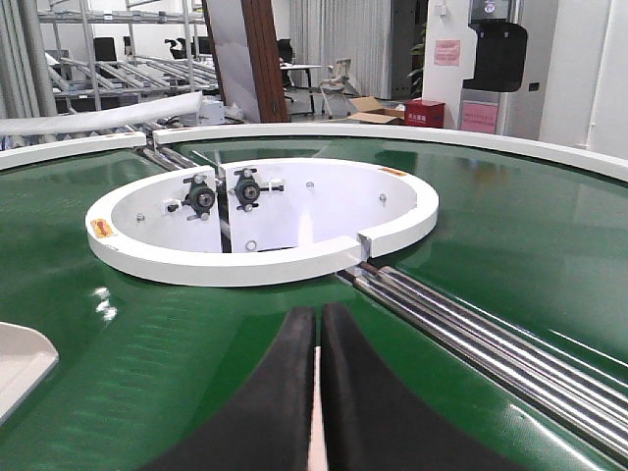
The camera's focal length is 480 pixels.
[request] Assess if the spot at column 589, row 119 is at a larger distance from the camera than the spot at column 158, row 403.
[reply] yes
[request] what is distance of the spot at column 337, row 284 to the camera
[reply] 67.6 centimeters
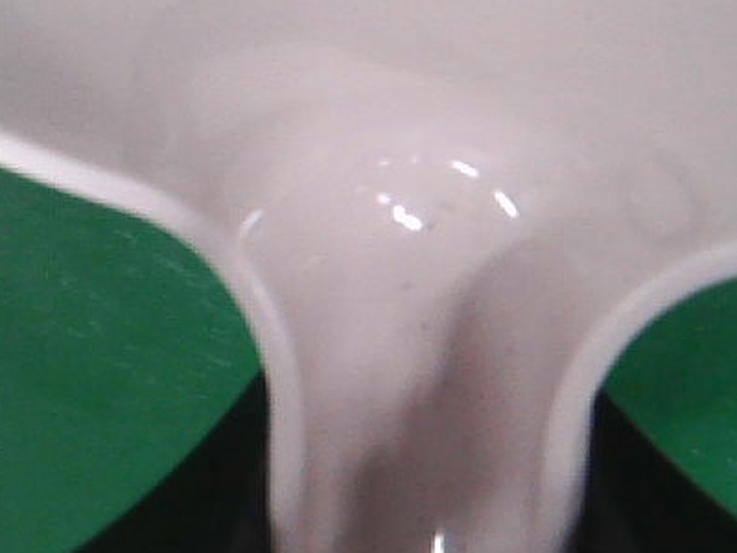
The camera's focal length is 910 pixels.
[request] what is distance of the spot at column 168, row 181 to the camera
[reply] 11.9 centimeters
